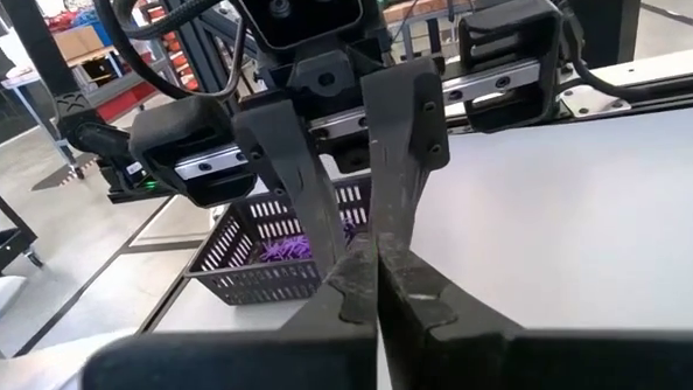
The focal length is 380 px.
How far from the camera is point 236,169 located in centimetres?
19.1

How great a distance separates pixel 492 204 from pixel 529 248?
0.202ft

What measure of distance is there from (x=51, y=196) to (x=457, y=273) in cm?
393.2

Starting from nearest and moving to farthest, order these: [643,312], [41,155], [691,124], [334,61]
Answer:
[334,61] → [643,312] → [691,124] → [41,155]

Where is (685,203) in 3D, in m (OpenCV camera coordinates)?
(0.252, 0.006, 0.286)

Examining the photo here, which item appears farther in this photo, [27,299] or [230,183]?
[27,299]

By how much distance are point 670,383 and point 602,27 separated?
243.4cm

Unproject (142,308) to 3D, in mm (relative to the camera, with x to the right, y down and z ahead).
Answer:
(-912, 508, 1674)

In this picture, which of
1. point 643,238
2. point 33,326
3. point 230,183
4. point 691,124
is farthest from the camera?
point 33,326

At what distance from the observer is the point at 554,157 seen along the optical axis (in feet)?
1.244

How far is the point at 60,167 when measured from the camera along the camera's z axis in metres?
3.527

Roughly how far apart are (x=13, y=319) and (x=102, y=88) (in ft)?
6.289

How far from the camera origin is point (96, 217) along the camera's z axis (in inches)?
101.42

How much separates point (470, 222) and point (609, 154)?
0.153 metres

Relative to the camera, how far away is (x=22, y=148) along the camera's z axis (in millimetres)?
3622

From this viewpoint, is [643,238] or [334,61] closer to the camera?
[334,61]

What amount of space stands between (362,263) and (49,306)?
2.346 meters

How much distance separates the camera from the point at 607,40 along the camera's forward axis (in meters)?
1.939

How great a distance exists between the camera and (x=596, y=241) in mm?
280

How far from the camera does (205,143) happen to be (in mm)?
172

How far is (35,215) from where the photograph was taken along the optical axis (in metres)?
2.923

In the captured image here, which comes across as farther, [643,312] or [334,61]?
[643,312]

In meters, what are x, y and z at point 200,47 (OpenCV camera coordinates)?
(-0.171, -0.173, 0.436)
